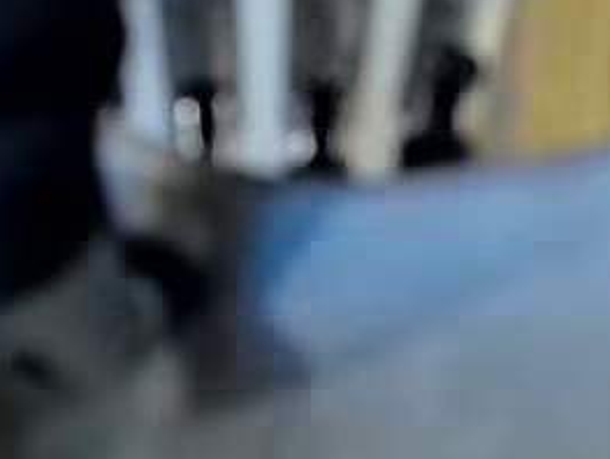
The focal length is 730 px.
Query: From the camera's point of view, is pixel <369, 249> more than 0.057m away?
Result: Yep.
